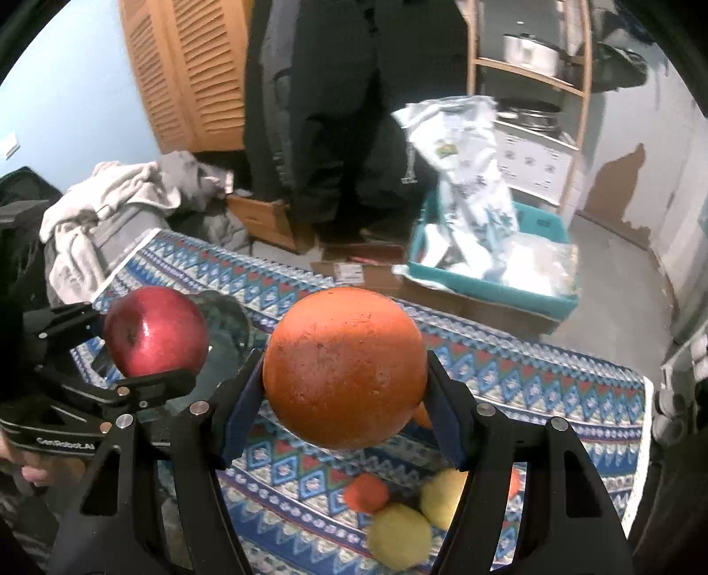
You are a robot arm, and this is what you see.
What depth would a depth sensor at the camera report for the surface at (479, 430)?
6.2 centimeters

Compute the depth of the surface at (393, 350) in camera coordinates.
8.7 centimeters

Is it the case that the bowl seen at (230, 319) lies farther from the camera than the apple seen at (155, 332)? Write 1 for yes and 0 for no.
1

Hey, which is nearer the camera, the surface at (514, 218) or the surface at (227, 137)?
the surface at (514, 218)

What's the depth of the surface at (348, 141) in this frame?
50.9 centimeters

